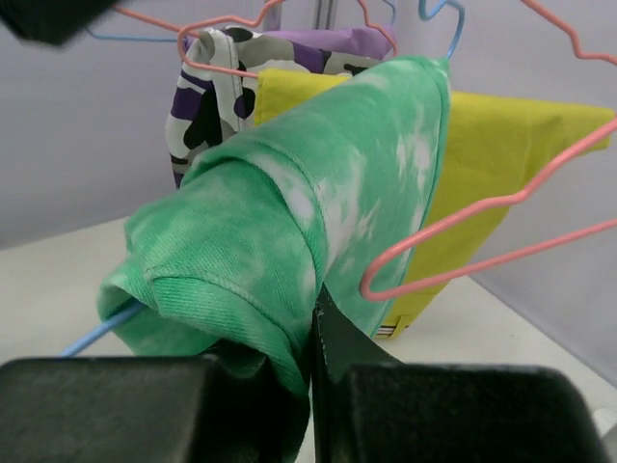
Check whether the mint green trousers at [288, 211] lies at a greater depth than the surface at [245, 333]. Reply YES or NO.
YES
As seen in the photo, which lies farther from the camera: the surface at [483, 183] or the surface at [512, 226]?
surface at [512, 226]
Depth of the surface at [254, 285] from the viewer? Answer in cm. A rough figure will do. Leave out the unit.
9
